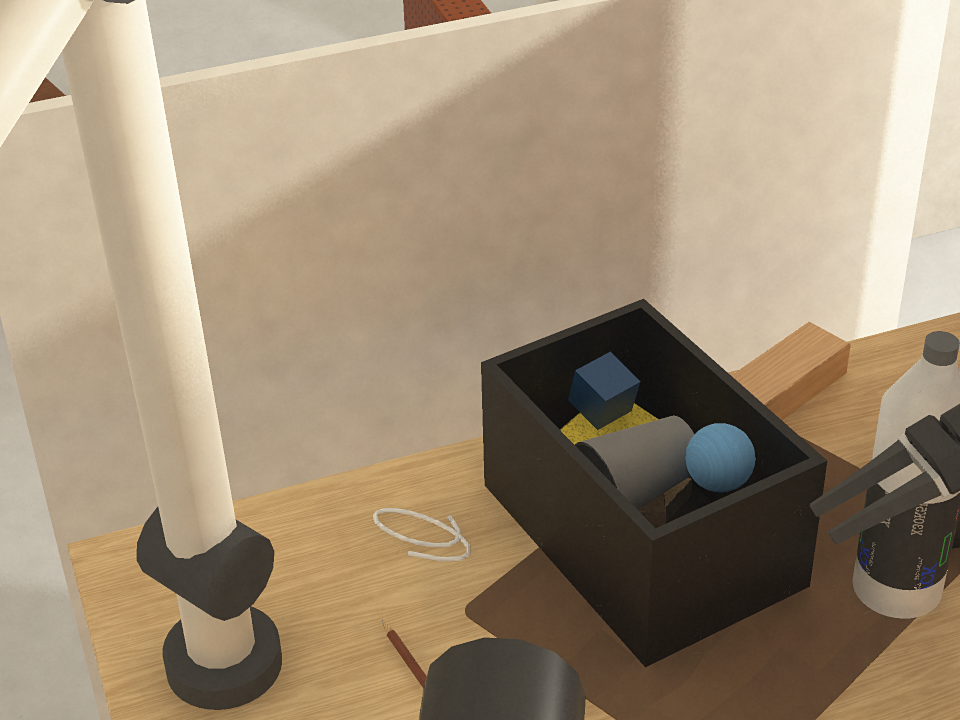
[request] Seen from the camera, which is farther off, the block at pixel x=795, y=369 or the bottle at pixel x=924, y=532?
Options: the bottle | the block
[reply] the block
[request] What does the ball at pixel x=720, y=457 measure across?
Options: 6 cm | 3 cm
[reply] 6 cm
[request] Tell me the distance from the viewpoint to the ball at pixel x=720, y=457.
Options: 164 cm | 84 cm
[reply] 164 cm
